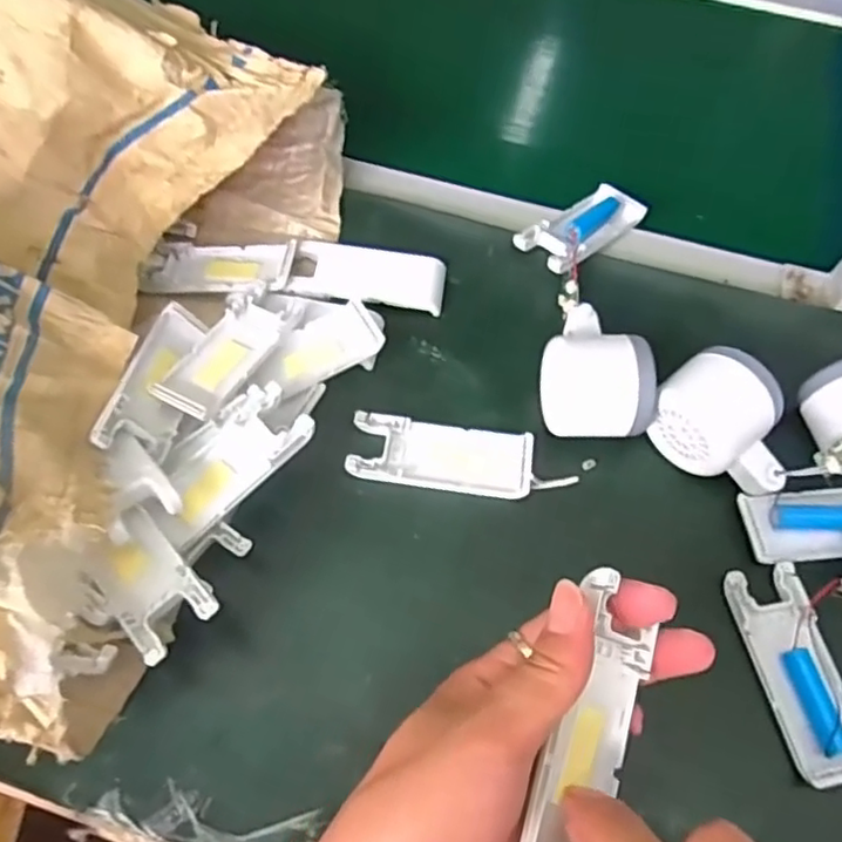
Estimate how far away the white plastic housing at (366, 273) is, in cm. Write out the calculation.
Endpoints: (293, 264), (444, 289)
Physical size ≈ 10.1 cm
Size in pixels = sqrt((444 - 293)^2 + (289 - 264)^2) = 153 px
Focal length ≈ 730 px
Depth = focal length * physical size / size in pixels = 730 * 10.1 / 153 = 48.2 cm
